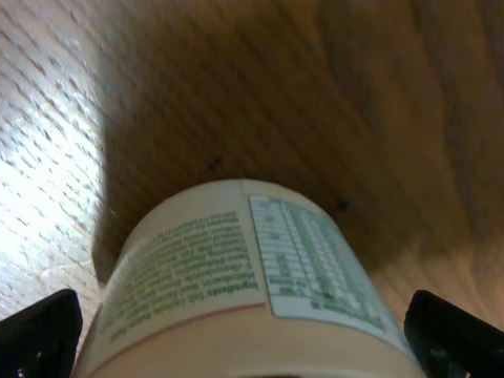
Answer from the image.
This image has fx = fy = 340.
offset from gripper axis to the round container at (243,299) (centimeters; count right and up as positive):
0.2, 2.9
